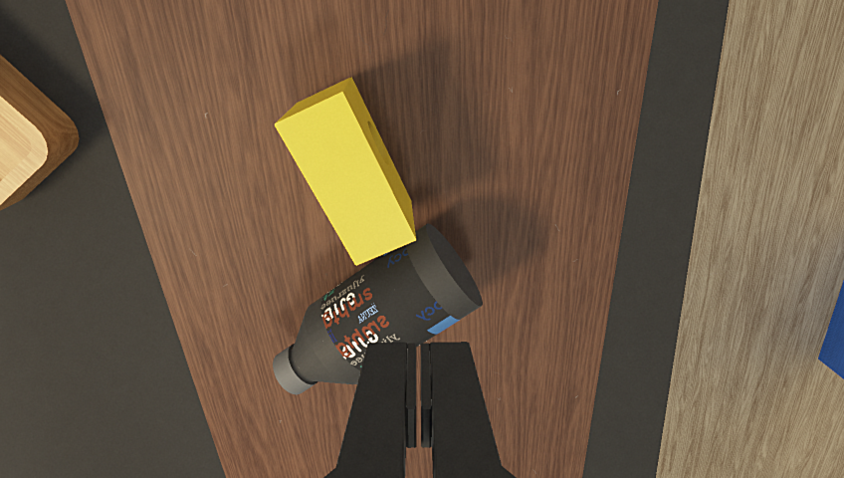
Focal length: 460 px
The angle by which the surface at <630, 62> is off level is 0 deg.
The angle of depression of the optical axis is 64 deg.
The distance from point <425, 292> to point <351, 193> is 6.8 cm.
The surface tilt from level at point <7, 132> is 0 deg.
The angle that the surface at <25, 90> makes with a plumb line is 0 deg.
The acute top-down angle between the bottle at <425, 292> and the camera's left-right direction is 36 deg.
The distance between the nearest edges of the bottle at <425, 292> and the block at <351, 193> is 0.9 cm.
